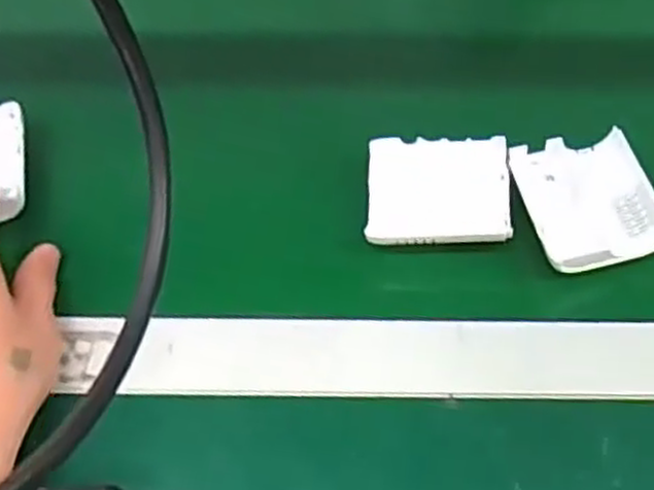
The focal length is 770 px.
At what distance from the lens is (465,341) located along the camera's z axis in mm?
396

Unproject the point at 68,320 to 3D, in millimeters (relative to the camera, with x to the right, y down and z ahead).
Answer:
(-133, 39, 432)

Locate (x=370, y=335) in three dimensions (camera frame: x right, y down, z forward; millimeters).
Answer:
(23, 46, 402)

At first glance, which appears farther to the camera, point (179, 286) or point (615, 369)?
point (179, 286)

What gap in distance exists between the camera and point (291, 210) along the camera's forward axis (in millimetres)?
530

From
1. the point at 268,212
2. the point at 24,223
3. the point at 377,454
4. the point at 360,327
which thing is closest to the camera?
the point at 377,454

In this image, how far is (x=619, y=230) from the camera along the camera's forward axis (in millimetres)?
408

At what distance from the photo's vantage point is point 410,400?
0.38 meters

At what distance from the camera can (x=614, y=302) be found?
1.388 feet

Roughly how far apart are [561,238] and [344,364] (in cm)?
13.2

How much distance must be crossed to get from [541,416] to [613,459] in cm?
3.8

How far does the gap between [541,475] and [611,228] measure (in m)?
0.14

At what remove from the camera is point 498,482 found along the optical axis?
13.78 inches

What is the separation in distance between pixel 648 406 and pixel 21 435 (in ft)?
0.94

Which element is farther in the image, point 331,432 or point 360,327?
point 360,327

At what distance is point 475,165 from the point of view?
0.43m

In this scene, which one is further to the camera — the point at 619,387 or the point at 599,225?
the point at 599,225

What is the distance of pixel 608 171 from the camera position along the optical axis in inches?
16.67

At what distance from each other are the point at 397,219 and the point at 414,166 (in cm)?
3.4

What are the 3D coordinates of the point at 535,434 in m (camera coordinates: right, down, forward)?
(0.098, 0.089, 0.359)

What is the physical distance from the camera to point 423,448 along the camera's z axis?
1.184ft

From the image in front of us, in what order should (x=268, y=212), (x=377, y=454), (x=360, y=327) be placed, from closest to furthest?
(x=377, y=454), (x=360, y=327), (x=268, y=212)

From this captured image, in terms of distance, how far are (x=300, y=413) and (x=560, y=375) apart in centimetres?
12.8
